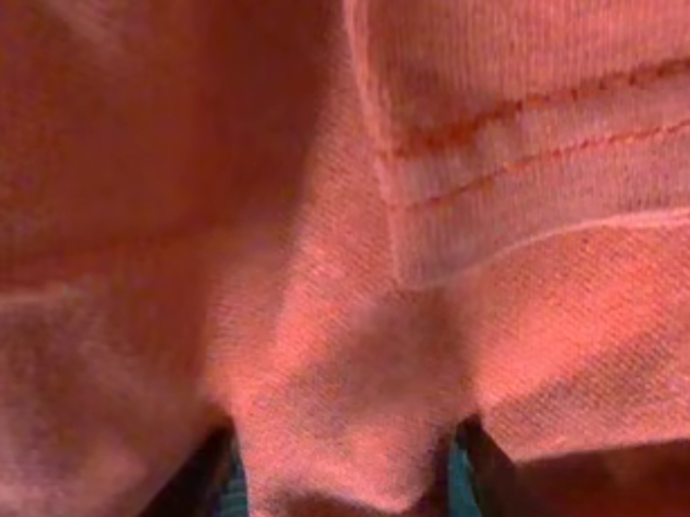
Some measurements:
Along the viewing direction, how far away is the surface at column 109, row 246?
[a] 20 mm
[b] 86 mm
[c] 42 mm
b
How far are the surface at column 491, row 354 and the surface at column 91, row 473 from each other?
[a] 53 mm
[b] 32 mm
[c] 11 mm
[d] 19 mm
a
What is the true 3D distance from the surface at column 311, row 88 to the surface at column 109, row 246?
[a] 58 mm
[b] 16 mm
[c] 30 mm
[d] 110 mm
c
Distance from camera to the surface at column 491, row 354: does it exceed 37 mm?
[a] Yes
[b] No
a
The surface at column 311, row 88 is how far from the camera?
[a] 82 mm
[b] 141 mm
a
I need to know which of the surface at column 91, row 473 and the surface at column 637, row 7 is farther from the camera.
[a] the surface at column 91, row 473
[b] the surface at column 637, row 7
a
